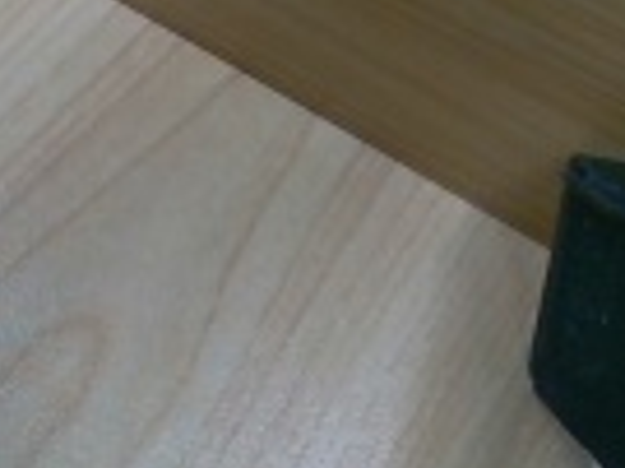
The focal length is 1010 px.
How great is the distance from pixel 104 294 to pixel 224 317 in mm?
13

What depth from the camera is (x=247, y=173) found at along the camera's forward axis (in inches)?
4.38

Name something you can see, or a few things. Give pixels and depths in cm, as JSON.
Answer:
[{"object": "counter", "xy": [71, 368], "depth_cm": 9.8}]

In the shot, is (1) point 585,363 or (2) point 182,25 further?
(2) point 182,25

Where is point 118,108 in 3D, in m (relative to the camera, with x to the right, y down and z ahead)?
(-0.022, -0.014, 0.111)

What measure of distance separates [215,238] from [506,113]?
0.102ft

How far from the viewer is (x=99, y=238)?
4.11 inches

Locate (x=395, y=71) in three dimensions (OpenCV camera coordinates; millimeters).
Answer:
(8, -16, 105)

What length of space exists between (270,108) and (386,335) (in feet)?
0.094

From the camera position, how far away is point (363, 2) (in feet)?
0.324

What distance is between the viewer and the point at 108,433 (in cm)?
9.6

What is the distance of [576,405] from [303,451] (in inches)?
1.00

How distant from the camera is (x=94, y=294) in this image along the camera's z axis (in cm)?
10.2

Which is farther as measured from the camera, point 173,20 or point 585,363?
point 173,20

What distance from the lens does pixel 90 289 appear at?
0.102m

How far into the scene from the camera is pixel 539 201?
109mm

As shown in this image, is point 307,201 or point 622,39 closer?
point 622,39

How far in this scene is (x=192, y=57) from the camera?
116 mm
